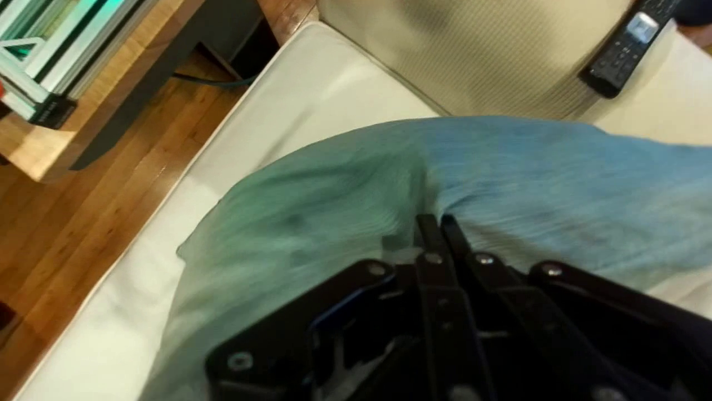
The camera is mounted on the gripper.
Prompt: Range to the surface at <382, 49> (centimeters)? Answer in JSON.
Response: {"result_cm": 70.2}

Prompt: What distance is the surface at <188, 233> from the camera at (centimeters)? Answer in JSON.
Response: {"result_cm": 70.0}

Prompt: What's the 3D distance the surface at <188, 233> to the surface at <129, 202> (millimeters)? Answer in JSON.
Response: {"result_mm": 662}

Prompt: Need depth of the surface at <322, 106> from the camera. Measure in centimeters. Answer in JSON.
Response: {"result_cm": 70.8}

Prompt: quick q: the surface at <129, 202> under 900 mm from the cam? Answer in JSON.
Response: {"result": false}

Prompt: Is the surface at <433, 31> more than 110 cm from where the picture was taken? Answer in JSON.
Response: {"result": false}

